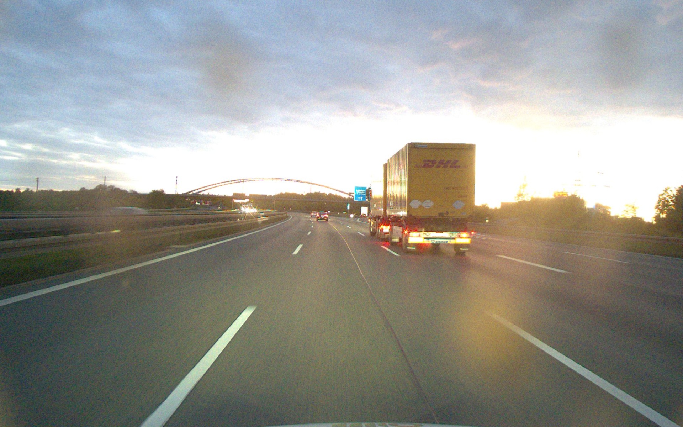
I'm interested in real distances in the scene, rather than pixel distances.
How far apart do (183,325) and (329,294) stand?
3.49 metres

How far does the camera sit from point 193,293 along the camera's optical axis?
10.4 meters

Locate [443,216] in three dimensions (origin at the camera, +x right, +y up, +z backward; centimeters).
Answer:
(336, -20, -2006)

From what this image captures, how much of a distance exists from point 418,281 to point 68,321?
7191 mm

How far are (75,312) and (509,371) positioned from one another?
20.4ft

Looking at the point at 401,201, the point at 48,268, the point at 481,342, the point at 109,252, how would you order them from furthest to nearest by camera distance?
the point at 401,201 > the point at 109,252 > the point at 48,268 > the point at 481,342

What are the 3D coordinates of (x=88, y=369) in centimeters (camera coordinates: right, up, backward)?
(-244, -143, -541)

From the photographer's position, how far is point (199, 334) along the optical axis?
273 inches

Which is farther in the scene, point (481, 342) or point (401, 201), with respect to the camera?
point (401, 201)

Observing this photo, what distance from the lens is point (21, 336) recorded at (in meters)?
6.72

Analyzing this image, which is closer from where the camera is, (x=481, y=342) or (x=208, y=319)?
(x=481, y=342)

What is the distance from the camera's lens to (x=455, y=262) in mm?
17443

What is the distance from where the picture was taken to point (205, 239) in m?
27.1

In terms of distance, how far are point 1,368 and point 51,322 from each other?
238 centimetres

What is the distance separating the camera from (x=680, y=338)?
6851 millimetres

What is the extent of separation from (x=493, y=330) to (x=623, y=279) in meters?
7.38

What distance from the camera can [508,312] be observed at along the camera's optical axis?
8.76 m

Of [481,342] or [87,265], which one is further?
[87,265]

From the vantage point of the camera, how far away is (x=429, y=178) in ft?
65.9

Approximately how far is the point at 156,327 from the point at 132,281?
16.3 ft

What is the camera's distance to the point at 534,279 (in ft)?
42.7

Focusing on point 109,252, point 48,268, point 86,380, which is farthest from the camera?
point 109,252

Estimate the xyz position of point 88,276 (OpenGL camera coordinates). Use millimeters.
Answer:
(-5646, -1375, -12538)
